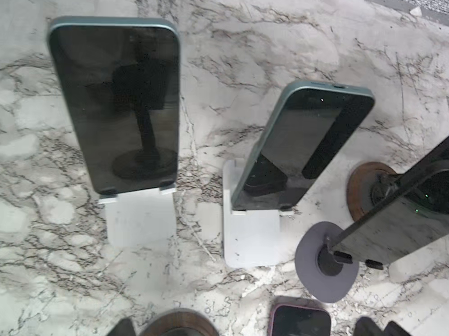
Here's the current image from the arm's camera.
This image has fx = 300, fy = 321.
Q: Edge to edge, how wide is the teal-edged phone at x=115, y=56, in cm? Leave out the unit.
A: 6.9
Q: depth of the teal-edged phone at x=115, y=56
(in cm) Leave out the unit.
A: 17.2
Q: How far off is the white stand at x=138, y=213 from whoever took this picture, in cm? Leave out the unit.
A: 30.0
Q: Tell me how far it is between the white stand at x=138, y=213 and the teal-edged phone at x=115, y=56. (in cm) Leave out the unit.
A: 16.8
